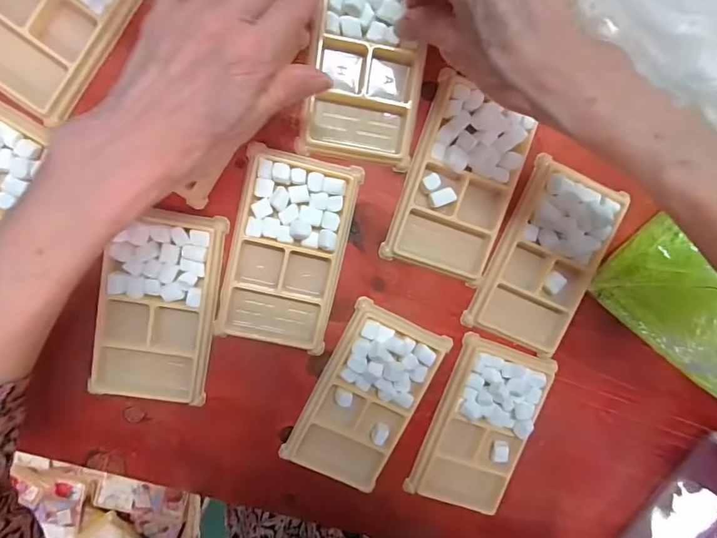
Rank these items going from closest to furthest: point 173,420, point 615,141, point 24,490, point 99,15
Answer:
point 615,141 < point 99,15 < point 173,420 < point 24,490

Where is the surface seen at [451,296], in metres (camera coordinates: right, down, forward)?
(0.072, 0.022, 0.333)

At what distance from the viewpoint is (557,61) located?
0.207 metres

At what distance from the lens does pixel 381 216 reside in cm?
31.4

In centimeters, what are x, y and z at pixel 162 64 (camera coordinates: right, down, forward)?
(-9.3, -9.8, 20.5)

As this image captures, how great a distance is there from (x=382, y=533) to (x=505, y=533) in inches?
4.03

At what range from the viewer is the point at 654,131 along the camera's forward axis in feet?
0.646

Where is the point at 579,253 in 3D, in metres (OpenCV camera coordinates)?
(0.165, -0.011, 0.322)

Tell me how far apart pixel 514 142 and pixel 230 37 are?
0.654ft

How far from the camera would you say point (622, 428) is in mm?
361

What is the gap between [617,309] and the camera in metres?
0.333

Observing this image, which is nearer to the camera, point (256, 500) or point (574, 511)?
point (256, 500)

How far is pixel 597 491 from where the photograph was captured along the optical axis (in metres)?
0.374

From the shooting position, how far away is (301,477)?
0.336 m

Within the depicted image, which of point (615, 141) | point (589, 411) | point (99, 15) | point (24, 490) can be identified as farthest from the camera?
point (24, 490)

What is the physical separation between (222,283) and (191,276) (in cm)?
2.2

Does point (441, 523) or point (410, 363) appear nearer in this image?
point (410, 363)

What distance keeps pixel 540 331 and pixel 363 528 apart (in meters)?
0.216

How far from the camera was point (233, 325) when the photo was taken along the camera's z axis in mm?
313

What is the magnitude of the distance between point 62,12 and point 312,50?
15.8 cm

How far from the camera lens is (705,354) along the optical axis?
0.325 meters

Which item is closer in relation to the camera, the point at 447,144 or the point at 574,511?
the point at 447,144

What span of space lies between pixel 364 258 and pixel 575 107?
0.536 ft
